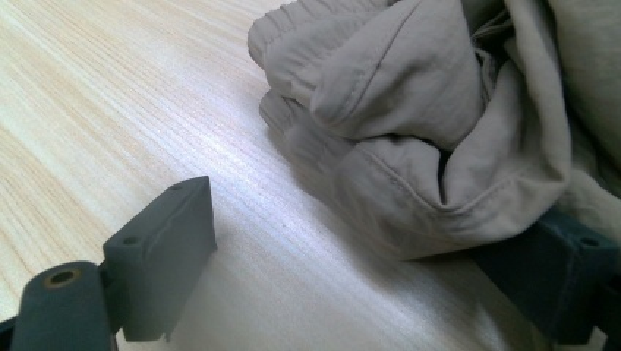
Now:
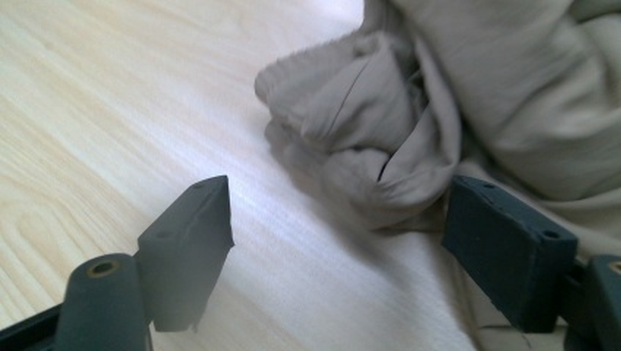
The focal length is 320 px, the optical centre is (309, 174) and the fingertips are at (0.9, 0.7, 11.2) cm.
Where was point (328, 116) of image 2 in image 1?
[355, 83]
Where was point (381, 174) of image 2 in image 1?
[443, 189]
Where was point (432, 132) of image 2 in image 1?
[518, 120]
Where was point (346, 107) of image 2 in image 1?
[384, 70]
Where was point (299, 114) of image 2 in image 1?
[309, 81]
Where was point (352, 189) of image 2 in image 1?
[388, 203]
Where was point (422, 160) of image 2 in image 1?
[502, 164]
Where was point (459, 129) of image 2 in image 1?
[567, 120]
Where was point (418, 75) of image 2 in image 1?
[487, 32]
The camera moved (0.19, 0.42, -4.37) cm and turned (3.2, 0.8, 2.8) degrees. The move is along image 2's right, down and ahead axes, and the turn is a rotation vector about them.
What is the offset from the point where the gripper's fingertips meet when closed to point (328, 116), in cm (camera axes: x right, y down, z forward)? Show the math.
In image 1: (355, 83)
Lens distortion: small
With the camera's turn undone = (355, 83) rotated by (-3.2, -0.8, -2.8) degrees = (346, 100)
Shift in x = 346 - 328 = 18 px
Pixels from centre = 346 - 309 = 37 px
Depth = (focal length × move right - pixels from centre × move ahead) / shift = (320 × 0.19 - 37 × (-4.37)) / 18 = (60.8 - (-161.69)) / 18 = 222.49 / 18 = 12.4 cm
Right of the camera = (x - centre x) × depth / focal length = (328 - 309) × 12.4 / 320 = 0.7 cm
Down from the camera = (y - centre y) × depth / focal length = (116 - 174) × 12.4 / 320 = -2.2 cm
Offset = (right, down, depth) - fingertips = (0.7, -2.2, 12.4) - (0.9, 0.7, 11.2) = (-0.2, -2.9, 1.2) cm
Between the fingers? no
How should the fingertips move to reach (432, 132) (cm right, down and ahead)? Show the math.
In image 1: (518, 120)
Lens distortion: small
With the camera's turn undone = (518, 120) rotated by (-3.2, -0.8, -2.8) degrees = (508, 129)
Shift in x = 508 - 432 = 76 px
Pixels from centre = 508 - 309 = 199 px
Depth = (focal length × move right - pixels from centre × move ahead) / shift = (320 × 0.19 - 199 × (-4.37)) / 76 = (60.8 - (-869.63)) / 76 = 930.43 / 76 = 12.2 cm
Right of the camera = (x - centre x) × depth / focal length = (432 - 309) × 12.2 / 320 = 4.7 cm
Down from the camera = (y - centre y) × depth / focal length = (132 - 174) × 12.2 / 320 = -1.6 cm
Offset = (right, down, depth) - fingertips = (4.7, -1.6, 12.2) - (0.9, 0.7, 11.2) = (3.8, -2.3, 1.0) cm
Between the fingers? no
